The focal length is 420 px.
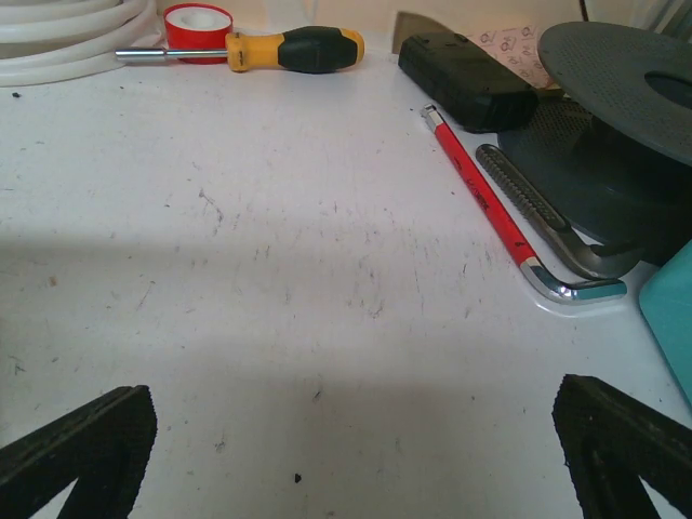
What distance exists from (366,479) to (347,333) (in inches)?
2.37

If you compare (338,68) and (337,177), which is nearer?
(337,177)

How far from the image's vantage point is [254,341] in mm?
180

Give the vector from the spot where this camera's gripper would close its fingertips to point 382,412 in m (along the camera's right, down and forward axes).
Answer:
(0.015, 0.029, 0.074)

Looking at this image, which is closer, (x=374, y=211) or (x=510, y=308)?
(x=510, y=308)

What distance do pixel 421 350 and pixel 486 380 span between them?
31mm

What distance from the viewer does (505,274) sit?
0.754 ft

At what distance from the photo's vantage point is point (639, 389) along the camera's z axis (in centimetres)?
19.7

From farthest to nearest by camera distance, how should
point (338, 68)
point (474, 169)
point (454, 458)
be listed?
point (338, 68)
point (474, 169)
point (454, 458)

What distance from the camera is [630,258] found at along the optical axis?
0.765 feet

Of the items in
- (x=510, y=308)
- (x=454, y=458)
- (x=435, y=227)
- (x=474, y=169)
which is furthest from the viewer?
(x=474, y=169)

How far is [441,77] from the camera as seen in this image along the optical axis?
32.1cm

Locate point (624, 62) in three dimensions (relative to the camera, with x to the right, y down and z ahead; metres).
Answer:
(0.190, -0.132, 0.281)

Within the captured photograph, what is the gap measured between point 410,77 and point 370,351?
0.27 m

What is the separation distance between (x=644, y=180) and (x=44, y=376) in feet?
1.15

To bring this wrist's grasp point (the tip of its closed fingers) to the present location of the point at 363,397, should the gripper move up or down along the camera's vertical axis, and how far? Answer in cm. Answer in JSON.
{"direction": "down", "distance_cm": 2.4}

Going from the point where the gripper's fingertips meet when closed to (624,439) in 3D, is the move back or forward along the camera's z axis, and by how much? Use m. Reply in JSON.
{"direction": "back", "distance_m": 0.022}

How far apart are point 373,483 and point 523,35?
1.323 ft

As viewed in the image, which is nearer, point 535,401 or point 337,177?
point 535,401

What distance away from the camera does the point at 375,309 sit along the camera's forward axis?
20.1 cm

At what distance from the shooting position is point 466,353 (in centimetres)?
19.4

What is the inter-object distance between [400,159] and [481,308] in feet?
0.40

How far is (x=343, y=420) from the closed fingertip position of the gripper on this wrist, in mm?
76

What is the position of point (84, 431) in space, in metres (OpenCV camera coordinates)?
(-0.047, 0.032, 0.076)

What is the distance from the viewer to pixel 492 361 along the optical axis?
19.3cm

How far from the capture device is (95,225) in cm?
20.5

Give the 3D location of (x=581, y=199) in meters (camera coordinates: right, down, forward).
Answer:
(0.156, -0.038, 0.273)
